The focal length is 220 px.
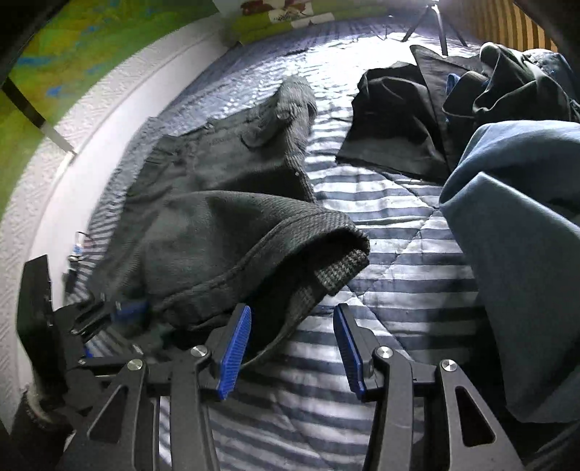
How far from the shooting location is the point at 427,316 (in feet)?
0.415

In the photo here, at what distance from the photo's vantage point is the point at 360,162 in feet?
0.641

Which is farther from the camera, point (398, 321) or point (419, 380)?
point (398, 321)

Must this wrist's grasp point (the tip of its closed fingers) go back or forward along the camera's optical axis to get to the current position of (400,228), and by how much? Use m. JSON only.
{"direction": "forward", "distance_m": 0.029}

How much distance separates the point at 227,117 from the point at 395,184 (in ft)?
1.106

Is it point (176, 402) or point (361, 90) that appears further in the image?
point (361, 90)

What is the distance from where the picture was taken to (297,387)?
140 millimetres

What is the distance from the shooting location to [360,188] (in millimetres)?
186

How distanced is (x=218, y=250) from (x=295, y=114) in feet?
0.580

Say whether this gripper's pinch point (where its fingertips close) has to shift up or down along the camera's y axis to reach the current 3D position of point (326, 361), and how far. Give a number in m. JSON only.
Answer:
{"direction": "down", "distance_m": 0.041}

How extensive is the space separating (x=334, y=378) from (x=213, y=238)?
133mm

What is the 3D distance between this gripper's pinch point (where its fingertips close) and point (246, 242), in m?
0.054

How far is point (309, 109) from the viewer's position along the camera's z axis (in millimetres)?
240

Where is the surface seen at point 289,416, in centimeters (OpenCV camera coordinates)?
(-0.1, 12.2, 13.2)

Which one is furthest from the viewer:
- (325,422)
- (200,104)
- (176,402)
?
(200,104)

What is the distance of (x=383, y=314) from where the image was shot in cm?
14.0

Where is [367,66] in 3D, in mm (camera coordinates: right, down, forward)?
(135, -325, 278)

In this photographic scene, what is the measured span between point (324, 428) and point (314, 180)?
0.700ft

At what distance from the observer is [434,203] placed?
0.502ft

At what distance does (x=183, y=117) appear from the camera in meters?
0.511

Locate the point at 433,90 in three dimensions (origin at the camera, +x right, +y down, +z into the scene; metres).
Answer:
(0.146, -0.165, 0.151)

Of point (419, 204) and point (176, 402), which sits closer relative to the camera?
point (176, 402)

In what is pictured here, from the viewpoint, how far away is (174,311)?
15.7 cm

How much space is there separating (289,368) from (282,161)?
180mm

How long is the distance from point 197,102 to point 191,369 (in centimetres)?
72.8

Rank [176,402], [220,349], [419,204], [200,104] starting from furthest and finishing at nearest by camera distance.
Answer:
[200,104] → [419,204] → [220,349] → [176,402]

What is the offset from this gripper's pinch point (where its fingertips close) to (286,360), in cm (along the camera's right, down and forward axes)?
(-0.4, 4.5, 2.3)
